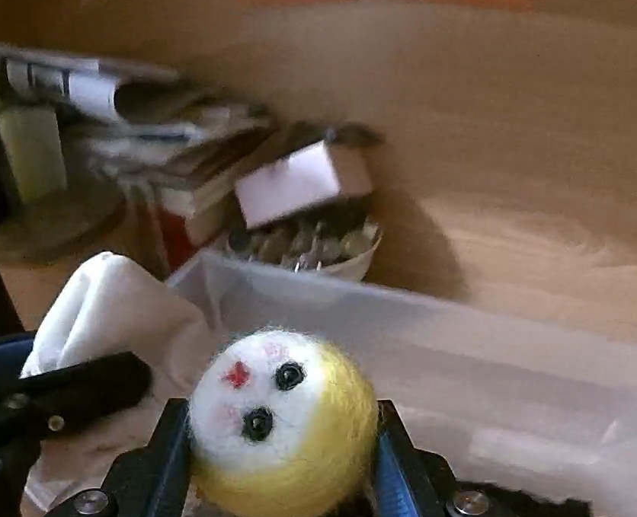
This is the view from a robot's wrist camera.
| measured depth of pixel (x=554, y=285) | 322 millimeters |
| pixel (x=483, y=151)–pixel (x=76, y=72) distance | 267 millimeters |
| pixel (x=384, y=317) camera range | 232 millimeters |
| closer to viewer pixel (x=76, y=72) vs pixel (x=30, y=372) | pixel (x=30, y=372) |
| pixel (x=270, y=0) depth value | 309 millimeters |
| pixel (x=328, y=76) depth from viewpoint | 323 millimeters |
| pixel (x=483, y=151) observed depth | 304 millimeters |
